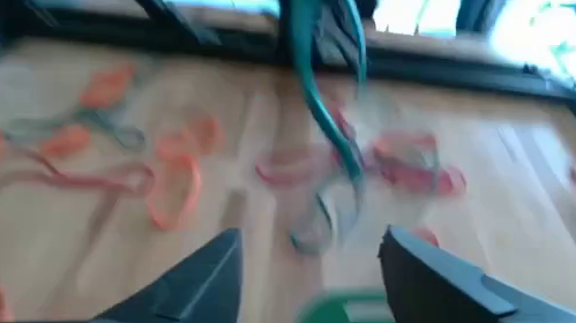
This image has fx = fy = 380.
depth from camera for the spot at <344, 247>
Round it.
30 cm
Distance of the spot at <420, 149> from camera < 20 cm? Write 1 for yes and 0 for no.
0
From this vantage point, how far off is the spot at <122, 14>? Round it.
52 cm
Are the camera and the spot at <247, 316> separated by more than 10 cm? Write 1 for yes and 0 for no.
1
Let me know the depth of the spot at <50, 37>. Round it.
49 cm
